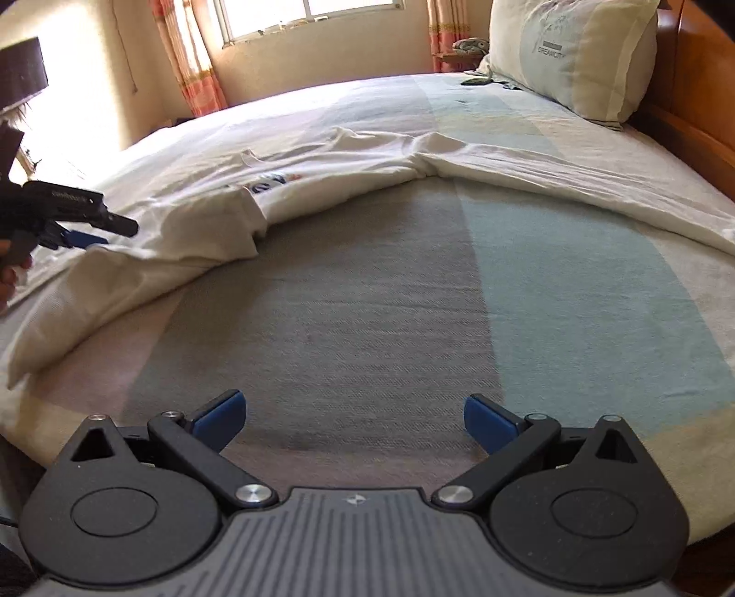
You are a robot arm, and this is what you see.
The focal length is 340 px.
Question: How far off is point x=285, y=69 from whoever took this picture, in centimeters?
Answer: Depth: 204.1 centimeters.

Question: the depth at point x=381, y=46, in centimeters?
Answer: Somewhere near 186.4 centimeters.

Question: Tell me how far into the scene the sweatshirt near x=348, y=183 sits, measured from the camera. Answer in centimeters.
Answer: Around 31.1 centimeters.

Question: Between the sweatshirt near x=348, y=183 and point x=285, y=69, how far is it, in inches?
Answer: Estimated: 98.2 inches.

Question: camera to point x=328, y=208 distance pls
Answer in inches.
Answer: Approximately 12.4 inches.

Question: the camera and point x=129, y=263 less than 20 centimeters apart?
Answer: no

